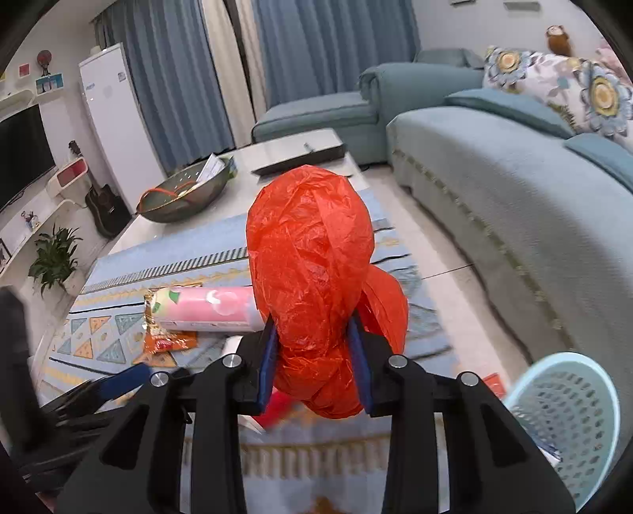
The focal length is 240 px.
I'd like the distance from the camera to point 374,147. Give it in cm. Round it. ~132 cm
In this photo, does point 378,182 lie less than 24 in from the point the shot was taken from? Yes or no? No
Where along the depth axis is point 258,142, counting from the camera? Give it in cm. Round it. ~124 cm
